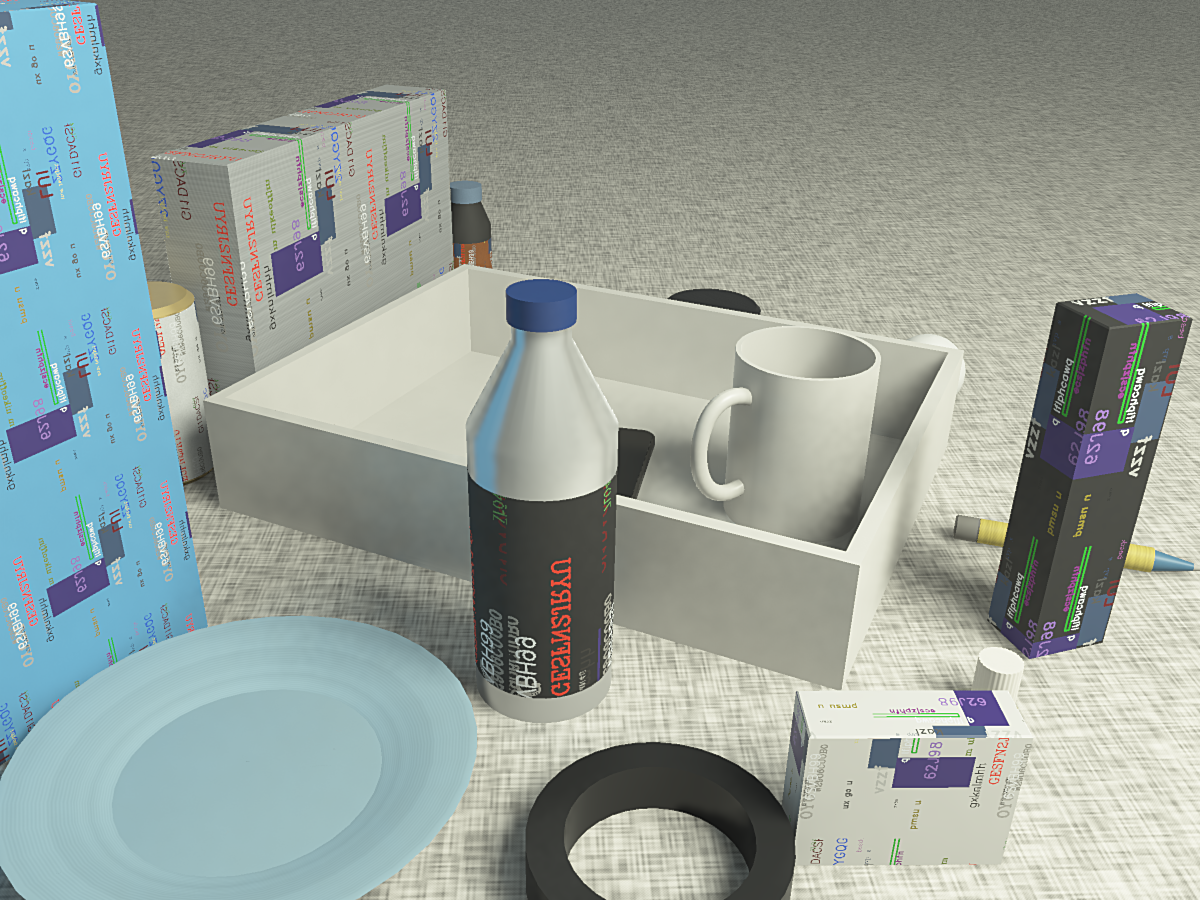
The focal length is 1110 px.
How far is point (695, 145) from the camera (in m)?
1.680
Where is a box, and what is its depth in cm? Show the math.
Pixel: (904, 776)
Edge pixels: (785, 778), (1022, 777)
Apparent size = sqrt((1022 - 785)^2 + (778 - 777)^2) = 237 px
Real size ≈ 9.2 cm
Depth = focal length * real size / apparent size = 1110 * 9.2 / 237 = 43.1 cm
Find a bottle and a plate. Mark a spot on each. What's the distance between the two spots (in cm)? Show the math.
Bottle: at (542, 517), depth ≈ 47.9 cm
Plate: at (240, 768), depth ≈ 49.5 cm
Difference across the image ≈ 17.6 cm
Depth difference = 49.5 - 47.9 = 1.6 cm
Total distance = sqrt(difference across the image^2 + depth difference^2) = sqrt(17.6^2 + 1.6^2) = 17.7 cm
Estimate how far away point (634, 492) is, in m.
0.710
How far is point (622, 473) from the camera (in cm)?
73.1
